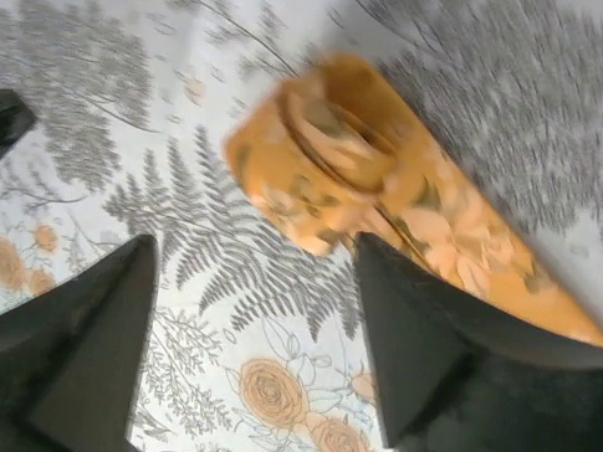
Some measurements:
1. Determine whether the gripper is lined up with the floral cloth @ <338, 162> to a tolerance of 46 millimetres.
Yes
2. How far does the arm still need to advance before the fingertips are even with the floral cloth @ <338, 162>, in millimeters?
40 millimetres ahead.
